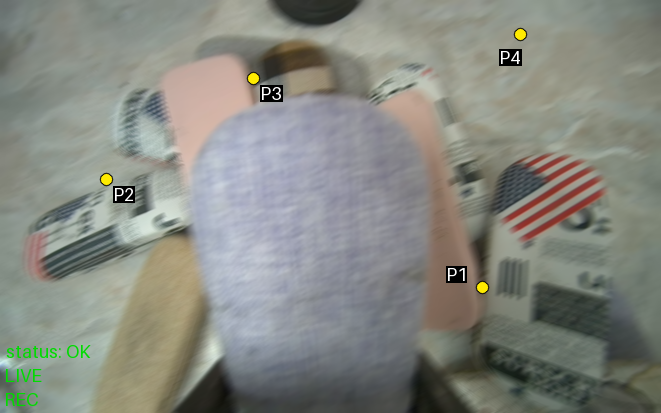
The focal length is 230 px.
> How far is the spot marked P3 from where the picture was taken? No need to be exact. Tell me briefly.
The depth of the spot marked P3 is 198 mm.
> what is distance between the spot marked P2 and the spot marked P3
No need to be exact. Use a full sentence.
The spot marked P3 lies at a distance from the spot marked P2 of about 190 mm.
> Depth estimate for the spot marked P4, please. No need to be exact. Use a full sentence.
The camera sees the spot marked P4 at a depth of 249 mm.
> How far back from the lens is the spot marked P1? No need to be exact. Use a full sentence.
Relative to the camera, the spot marked P1 sits at a depth of 166 mm.
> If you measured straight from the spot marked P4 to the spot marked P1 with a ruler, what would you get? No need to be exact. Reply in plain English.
Straight-line distance, the spot marked P4 to the spot marked P1: 264 mm.
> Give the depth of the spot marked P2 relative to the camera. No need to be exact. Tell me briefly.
The spot marked P2 sits 246 mm from the camera.
